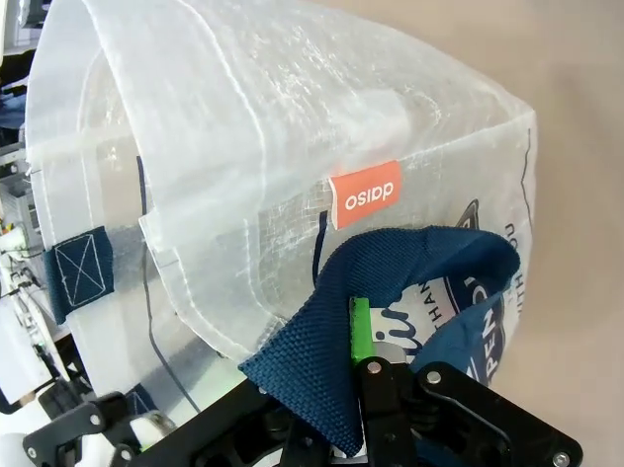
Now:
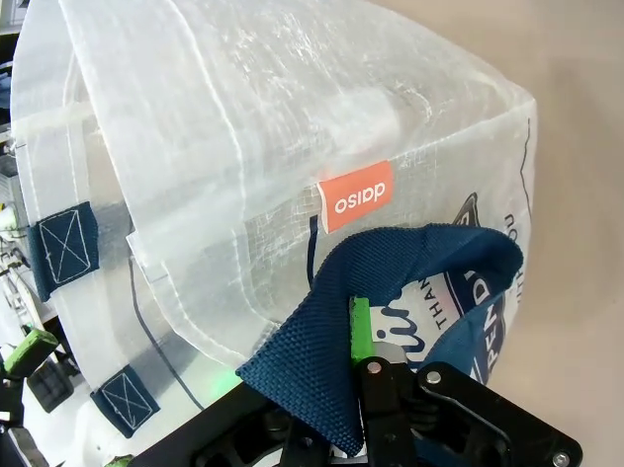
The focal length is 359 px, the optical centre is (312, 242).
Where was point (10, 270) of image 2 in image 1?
[20, 289]
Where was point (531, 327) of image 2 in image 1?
[538, 337]
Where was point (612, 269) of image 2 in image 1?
[616, 276]
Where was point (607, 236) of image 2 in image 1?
[610, 244]
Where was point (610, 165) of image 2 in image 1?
[611, 173]
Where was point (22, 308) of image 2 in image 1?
[33, 327]
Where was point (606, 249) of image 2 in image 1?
[610, 257]
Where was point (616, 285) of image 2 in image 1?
[621, 292]
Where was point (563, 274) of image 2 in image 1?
[567, 284]
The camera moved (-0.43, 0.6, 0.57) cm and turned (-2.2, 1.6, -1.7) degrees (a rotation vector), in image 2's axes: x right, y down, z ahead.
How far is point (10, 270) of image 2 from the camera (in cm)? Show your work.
Match in image 1: (20, 289)
Lens distortion: too large to triangulate
Estimated depth: about 182.5 cm
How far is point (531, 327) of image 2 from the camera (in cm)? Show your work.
Match in image 1: (538, 337)
Lens distortion: too large to triangulate
Estimated depth: about 32.9 cm
